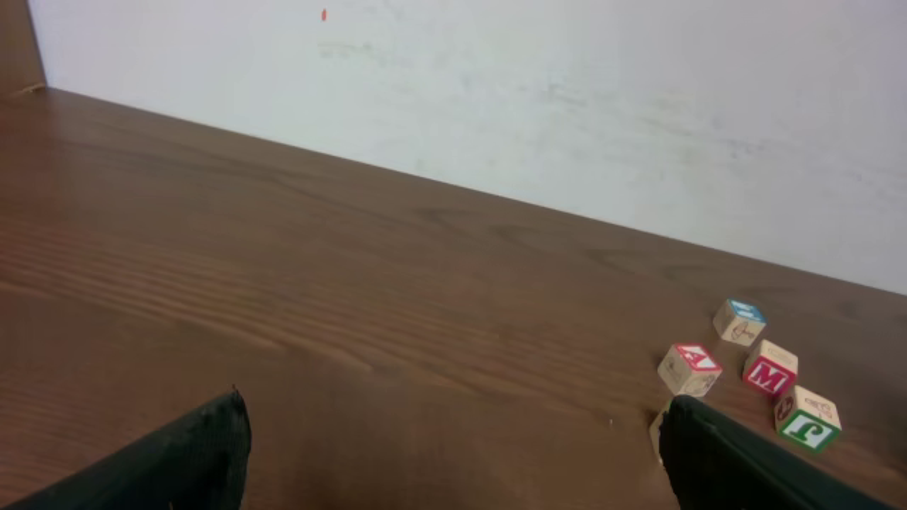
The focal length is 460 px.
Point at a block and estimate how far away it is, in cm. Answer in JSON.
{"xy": [808, 422], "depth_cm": 33.6}
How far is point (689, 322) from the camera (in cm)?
45.6
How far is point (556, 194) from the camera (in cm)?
60.4
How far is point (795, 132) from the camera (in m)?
0.542
